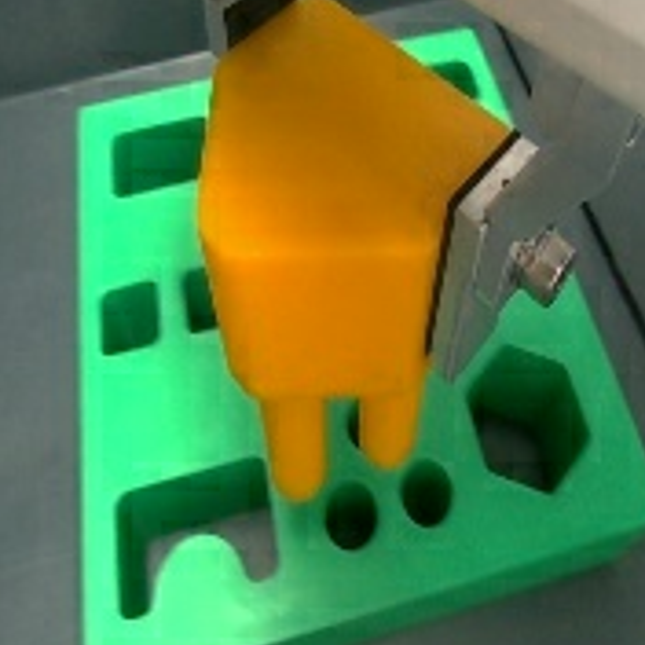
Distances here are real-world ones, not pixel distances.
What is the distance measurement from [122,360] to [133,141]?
108 mm

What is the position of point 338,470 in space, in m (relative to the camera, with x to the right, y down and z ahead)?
(0.007, 0.046, 0.233)

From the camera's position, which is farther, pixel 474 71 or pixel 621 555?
pixel 474 71

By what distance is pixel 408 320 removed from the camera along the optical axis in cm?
13.1

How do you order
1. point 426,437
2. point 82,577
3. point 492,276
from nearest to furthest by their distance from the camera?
point 492,276 < point 426,437 < point 82,577

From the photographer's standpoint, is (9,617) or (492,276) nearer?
(492,276)

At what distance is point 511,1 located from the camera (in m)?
0.071

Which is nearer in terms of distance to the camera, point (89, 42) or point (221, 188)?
point (221, 188)

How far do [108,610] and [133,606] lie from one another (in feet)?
0.066

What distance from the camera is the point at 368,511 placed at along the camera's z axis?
24.1 cm

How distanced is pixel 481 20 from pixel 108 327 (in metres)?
0.316

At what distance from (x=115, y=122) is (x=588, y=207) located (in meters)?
0.280

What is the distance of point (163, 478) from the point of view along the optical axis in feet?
0.760

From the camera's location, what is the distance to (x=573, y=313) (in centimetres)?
26.2

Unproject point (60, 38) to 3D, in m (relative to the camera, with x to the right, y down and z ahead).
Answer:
(-0.171, -0.139, 0.377)

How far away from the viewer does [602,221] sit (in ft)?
1.105

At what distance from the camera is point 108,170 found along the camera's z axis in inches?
11.77

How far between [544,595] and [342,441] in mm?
112

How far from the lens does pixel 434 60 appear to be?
332mm

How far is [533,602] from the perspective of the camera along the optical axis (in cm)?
25.8

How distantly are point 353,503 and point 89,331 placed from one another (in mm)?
132

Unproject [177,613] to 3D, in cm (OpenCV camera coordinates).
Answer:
(-5.4, 8.2, 21.1)

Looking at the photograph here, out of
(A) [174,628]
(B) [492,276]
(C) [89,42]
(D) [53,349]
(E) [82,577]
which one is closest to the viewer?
(B) [492,276]
